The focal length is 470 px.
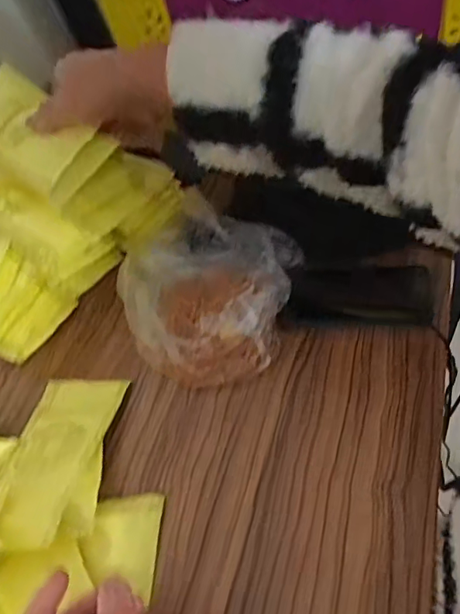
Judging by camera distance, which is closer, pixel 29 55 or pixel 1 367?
pixel 1 367

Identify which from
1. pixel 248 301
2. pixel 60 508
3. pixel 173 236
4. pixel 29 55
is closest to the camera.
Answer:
pixel 60 508

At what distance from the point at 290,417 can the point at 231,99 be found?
0.26m

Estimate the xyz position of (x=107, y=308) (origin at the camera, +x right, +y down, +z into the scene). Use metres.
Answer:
(-0.126, 0.011, 0.576)

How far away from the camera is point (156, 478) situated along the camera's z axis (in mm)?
416

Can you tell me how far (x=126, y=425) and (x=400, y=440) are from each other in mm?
255

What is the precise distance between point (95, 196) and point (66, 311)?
0.13m

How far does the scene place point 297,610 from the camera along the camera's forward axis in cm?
31.5

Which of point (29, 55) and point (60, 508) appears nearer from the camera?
point (60, 508)

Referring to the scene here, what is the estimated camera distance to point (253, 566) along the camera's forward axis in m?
0.34

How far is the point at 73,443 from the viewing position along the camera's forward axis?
17.82 inches

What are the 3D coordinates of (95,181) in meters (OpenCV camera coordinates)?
(-0.127, -0.118, 0.564)

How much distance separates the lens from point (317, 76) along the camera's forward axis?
1.172ft

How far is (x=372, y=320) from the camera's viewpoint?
526 millimetres

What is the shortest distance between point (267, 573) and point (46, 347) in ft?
1.17

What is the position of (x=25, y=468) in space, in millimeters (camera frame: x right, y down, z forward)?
(-166, 144, 434)

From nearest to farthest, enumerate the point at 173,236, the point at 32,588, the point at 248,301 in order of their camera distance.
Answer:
the point at 32,588
the point at 248,301
the point at 173,236

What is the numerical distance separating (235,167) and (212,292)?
0.14 m

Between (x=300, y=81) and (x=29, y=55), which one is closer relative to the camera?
(x=300, y=81)

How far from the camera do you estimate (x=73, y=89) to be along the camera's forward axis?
471 millimetres

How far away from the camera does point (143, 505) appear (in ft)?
1.31

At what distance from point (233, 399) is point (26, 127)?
0.31m

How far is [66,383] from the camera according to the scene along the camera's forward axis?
511 mm
